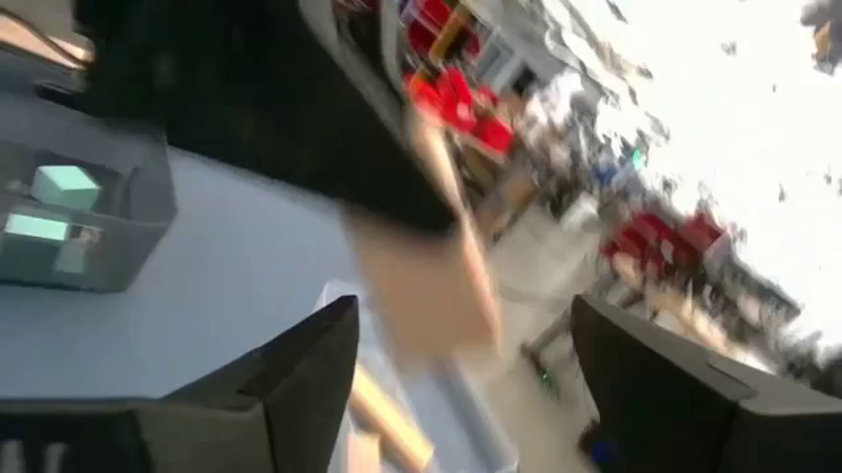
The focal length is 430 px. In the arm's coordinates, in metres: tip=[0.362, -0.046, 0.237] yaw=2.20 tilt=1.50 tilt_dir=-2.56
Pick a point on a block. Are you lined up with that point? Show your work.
Block: at (434, 296)
Going straight down, the gripper lands at: (464, 309)
Offset right in the picture ~ -0.009 m
Offset up in the picture ~ -0.001 m
Picture right, in the arm's axes = (cos(yaw), sin(yaw)) = (cos(2.20), sin(2.20)) = (-0.589, 0.808)
Picture up, in the arm's axes = (-sin(yaw), cos(yaw)) = (-0.808, -0.589)
Move = offset right * picture right + offset up * picture up = -0.009 * (-0.589, 0.808) + (-0.001) * (-0.808, -0.589) = (0.006, -0.007) m
New position = tip + move = (0.362, -0.046) + (0.006, -0.007) = (0.368, -0.053) m
Distance to move = sqrt(0.006**2 + (-0.007)**2) = 0.009 m
Lined up (within 0.02 m)? 0.009 < 0.02, so yes
